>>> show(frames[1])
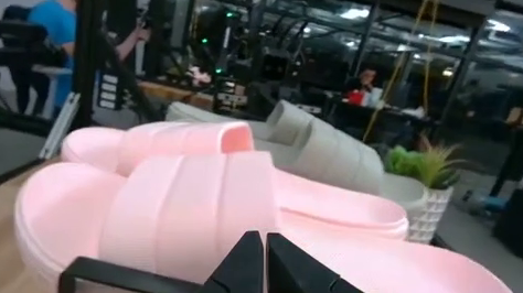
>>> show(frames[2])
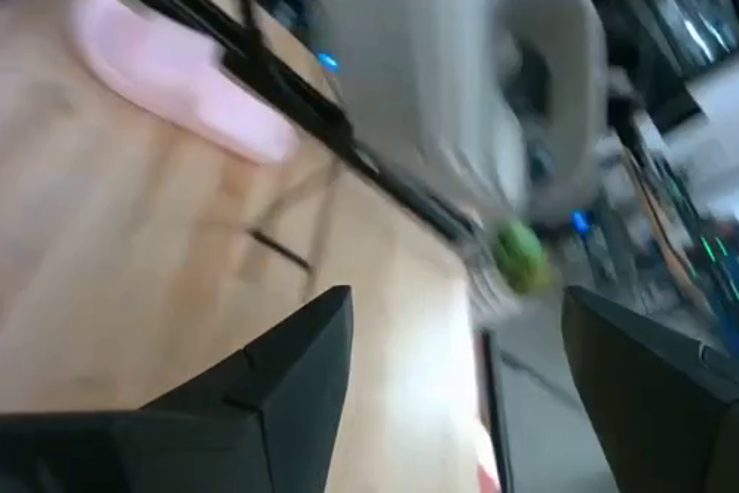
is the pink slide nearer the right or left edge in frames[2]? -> left
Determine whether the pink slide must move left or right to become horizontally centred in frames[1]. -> left
